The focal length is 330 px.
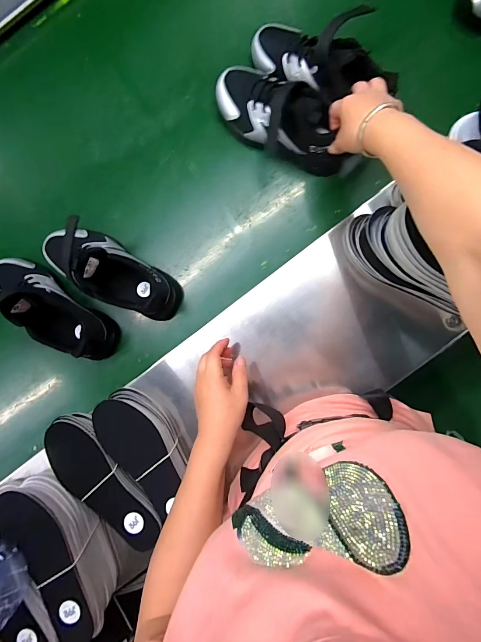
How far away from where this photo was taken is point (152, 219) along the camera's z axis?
1.671 feet

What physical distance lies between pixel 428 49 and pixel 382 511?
707 millimetres

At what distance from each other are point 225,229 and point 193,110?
0.618ft

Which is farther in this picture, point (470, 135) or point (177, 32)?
point (177, 32)

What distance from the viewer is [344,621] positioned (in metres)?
0.164

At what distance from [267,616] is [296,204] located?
0.476m

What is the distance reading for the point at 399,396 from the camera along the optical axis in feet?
1.633

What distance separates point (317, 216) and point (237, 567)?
0.453m

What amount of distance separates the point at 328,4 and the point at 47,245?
22.42 inches

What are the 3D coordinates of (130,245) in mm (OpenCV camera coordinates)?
(-178, -123, 513)

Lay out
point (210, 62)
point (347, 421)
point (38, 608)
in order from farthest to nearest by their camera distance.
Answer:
1. point (210, 62)
2. point (38, 608)
3. point (347, 421)

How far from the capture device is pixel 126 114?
1.647 ft

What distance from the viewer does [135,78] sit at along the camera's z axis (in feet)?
1.677

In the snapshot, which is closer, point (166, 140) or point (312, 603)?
point (312, 603)

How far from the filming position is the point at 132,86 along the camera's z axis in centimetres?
51.0

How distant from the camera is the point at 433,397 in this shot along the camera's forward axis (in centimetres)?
46.6

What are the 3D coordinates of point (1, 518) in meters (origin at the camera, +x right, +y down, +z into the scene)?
(-0.301, 0.247, 0.405)

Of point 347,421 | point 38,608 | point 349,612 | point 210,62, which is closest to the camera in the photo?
point 349,612

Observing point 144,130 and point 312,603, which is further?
point 144,130

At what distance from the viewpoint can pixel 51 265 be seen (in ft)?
1.583

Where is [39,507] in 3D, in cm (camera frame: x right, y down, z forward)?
(-25.6, 23.5, 40.9)

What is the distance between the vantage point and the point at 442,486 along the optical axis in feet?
0.634

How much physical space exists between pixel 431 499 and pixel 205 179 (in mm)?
481
